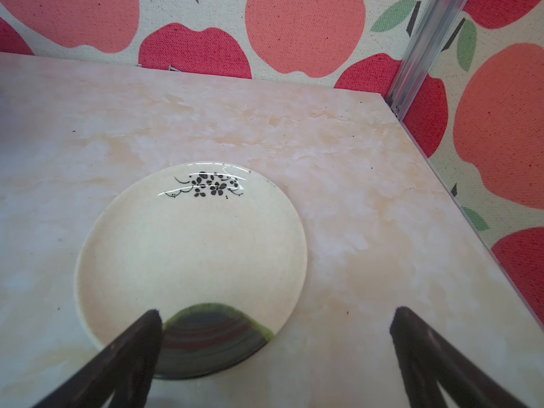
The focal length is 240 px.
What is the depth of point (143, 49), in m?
0.379
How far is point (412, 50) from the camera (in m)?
0.395
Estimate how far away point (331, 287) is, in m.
0.179
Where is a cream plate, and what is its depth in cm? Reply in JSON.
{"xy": [193, 249], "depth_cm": 18.4}
